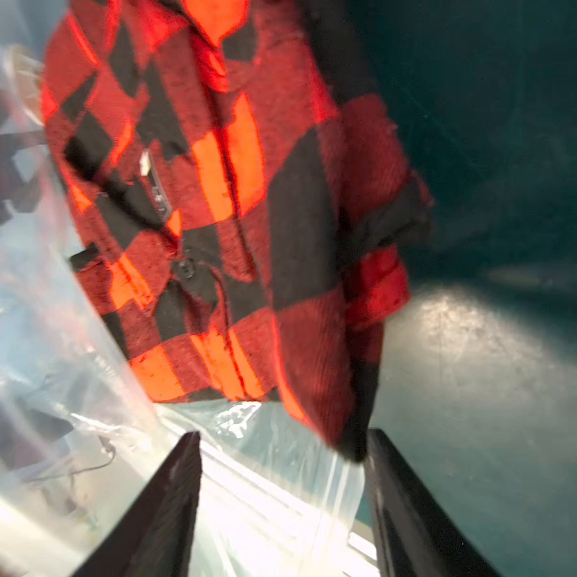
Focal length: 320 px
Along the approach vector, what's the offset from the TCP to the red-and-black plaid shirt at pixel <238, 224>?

about 75 mm

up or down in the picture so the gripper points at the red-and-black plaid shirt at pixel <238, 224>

up

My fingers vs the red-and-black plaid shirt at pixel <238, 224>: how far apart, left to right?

left: 17 mm

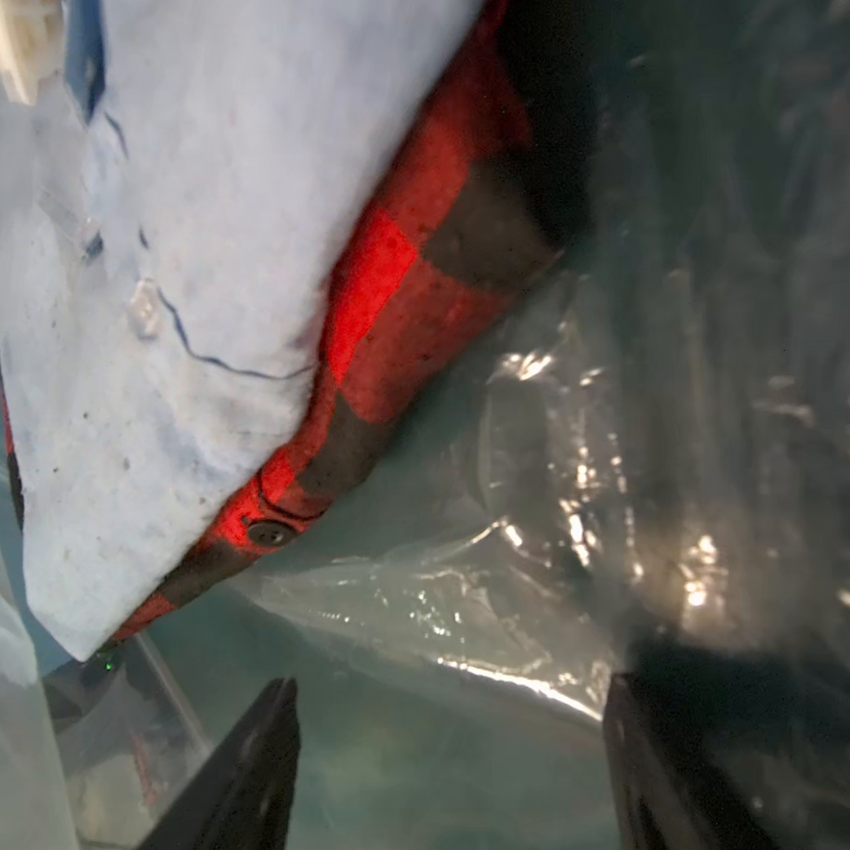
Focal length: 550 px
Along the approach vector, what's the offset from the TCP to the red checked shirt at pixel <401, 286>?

about 16 mm

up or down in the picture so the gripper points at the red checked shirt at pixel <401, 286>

up

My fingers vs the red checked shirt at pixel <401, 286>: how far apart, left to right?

left: 6 mm

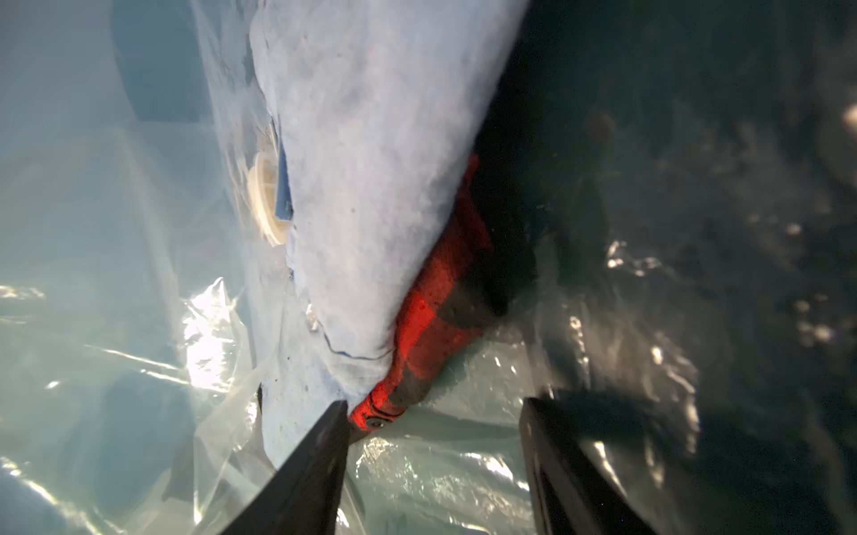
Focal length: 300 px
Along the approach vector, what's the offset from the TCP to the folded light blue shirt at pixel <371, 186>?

about 14 mm

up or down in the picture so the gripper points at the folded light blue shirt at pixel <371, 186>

up

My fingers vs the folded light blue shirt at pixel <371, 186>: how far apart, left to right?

left: 15 mm

